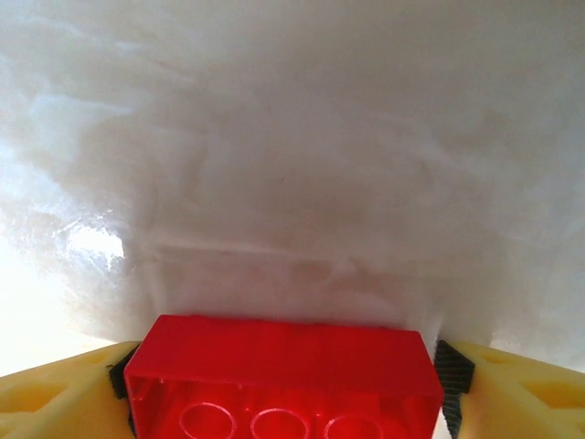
(1) How far into the scene is the long red lego near (284, 370), counting from the camera?
A. 7.5 centimetres
B. 3.6 centimetres
C. 32.8 centimetres
D. 15.7 centimetres
Solution: A
(2) How far into the scene is the point at (438, 116), counting from the camera?
A. 26.5 centimetres
B. 7.2 centimetres
C. 13.8 centimetres
Solution: B
(3) How far into the scene is the point at (374, 325), counting from the camera?
A. 5.6 centimetres
B. 15.0 centimetres
C. 9.2 centimetres
Solution: C
(4) How far into the scene is the point at (110, 337), counting from the camera?
A. 9.9 centimetres
B. 6.2 centimetres
C. 15.6 centimetres
Solution: A
(5) How far into the scene is the point at (169, 313), counting from the camera?
A. 19.5 centimetres
B. 9.4 centimetres
Solution: B
(6) How far into the scene is the point at (161, 347), counting from the camera?
A. 1.8 centimetres
B. 7.9 centimetres
C. 3.8 centimetres
Solution: B
